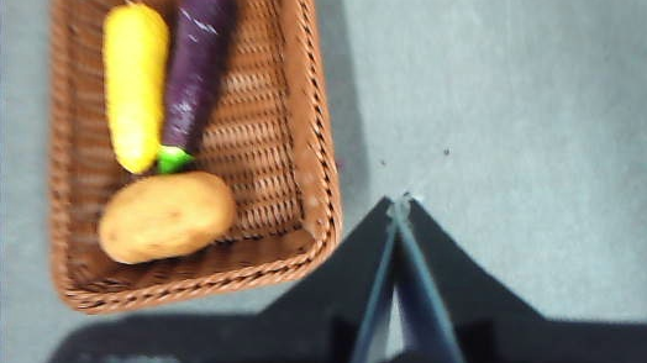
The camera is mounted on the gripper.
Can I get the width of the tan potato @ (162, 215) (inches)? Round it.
2 in
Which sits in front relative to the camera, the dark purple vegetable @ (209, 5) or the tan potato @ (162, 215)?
The tan potato
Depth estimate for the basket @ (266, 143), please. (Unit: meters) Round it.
0.44 m
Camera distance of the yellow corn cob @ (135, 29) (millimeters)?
418 mm
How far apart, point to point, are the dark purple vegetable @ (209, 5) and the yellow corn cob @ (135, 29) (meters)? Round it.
0.06 m
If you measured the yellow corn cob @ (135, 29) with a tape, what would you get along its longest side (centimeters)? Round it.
13 cm
